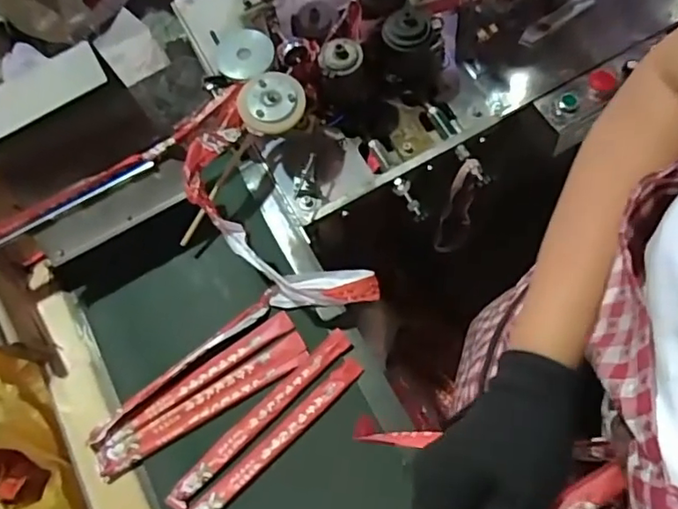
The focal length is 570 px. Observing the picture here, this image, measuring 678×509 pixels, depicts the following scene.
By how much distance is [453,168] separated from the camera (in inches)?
34.45

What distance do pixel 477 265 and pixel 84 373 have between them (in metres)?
0.88

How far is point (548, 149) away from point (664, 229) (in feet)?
3.24

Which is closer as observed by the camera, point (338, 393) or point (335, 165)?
point (338, 393)

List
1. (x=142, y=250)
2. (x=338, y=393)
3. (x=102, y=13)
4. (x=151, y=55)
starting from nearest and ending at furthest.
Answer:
1. (x=338, y=393)
2. (x=142, y=250)
3. (x=151, y=55)
4. (x=102, y=13)

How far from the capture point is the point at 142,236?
0.83m

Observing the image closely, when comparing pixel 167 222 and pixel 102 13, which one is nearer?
pixel 167 222

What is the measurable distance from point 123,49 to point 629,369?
51.93 inches

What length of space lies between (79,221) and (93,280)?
90 millimetres

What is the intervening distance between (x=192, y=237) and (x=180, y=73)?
251 mm

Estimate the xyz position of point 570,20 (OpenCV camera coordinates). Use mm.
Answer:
(381, -386, 922)

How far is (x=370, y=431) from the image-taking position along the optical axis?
0.54 metres

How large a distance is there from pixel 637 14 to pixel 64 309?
1024mm

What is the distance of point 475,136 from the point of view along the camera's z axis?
33.60 inches

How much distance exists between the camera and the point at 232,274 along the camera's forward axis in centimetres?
88.1

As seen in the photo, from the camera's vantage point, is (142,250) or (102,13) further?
(102,13)

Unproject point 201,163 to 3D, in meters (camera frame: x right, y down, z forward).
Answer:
(-0.188, -0.125, 0.791)

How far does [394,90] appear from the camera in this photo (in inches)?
35.05

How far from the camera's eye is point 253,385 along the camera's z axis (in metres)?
0.79

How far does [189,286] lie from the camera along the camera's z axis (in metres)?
0.87

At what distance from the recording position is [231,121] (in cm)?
80.5

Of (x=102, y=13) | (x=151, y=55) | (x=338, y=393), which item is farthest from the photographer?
(x=102, y=13)

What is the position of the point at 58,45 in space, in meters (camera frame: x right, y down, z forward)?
(-0.762, -0.569, 1.582)
